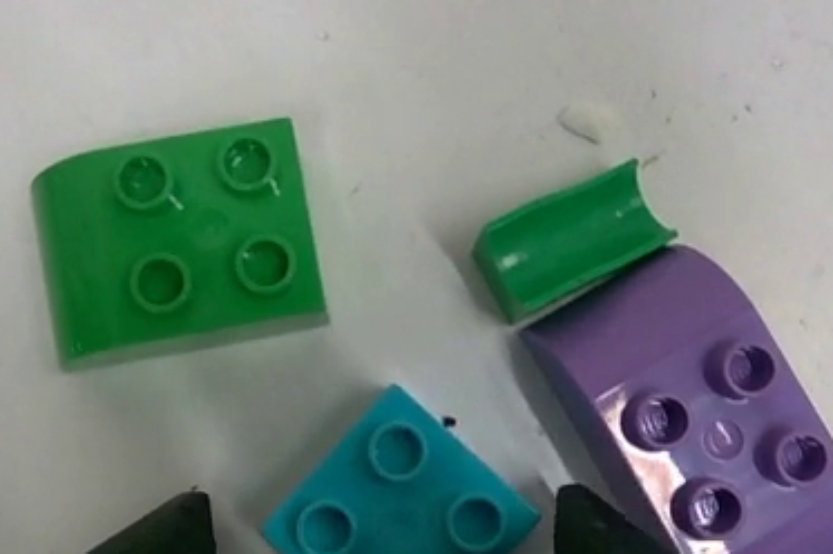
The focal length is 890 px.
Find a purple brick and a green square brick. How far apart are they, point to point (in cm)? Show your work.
Purple brick: at (713, 443), depth: about 13.7 cm
Green square brick: at (177, 242), depth: about 13.6 cm
Difference in the image plane: about 8.9 cm
Depth difference = 13.7 - 13.6 = 0.1 cm
Distance = sqrt(difference in the image plane^2 + depth difference^2) = sqrt(8.9^2 + 0.1^2) = 8.9 cm
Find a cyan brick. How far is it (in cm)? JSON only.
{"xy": [400, 521], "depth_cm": 13.5}
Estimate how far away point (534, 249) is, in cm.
14.3
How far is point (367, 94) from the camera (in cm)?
15.8
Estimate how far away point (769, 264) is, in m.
0.159
